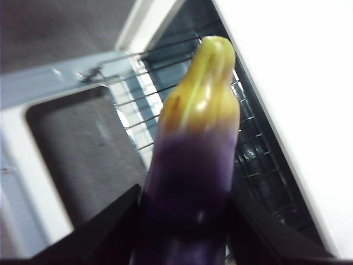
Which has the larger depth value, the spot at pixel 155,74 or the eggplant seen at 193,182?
The spot at pixel 155,74.

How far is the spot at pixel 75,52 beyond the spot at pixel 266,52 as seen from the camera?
115 mm.

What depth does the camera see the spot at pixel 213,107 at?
97 mm.

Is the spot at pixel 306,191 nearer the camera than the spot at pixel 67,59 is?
Yes.

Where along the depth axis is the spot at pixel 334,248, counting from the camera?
172 mm.

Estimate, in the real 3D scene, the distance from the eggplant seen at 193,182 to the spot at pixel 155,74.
231 mm.

